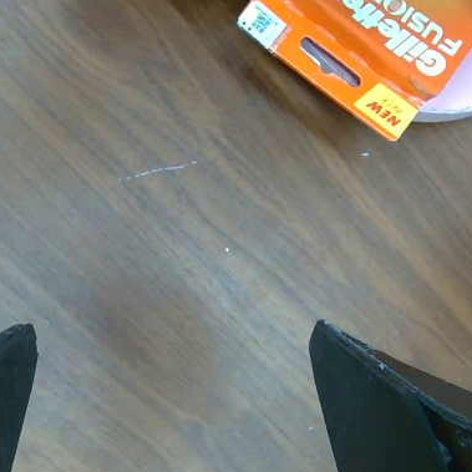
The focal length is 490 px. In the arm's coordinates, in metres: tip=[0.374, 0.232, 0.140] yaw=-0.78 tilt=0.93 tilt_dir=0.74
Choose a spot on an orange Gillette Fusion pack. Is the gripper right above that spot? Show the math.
Orange Gillette Fusion pack: pixel (379, 36)
Going straight down, the gripper lands at: (158, 320)
Gap right in the image ≈ 0.101 m
Gap up in the image ≈ 0.135 m
Image right, in the arm's axes = (cos(yaw), sin(yaw)) = (cos(-0.78), sin(-0.78)) = (0.711, -0.703)
Image up, in the arm's axes = (-sin(yaw), cos(yaw)) = (0.703, 0.711)
Move = gap right × image right + gap up × image up = 0.101 × (0.711, -0.703) + 0.135 × (0.703, 0.711) = (0.167, 0.025) m
New position = tip + move = (0.374, 0.232) + (0.167, 0.025) = (0.541, 0.257) m
Distance to move = √(0.167² + 0.025²) = 0.169 m
Lined up (within 0.02 m)? 0.169 ≥ 0.02, so no
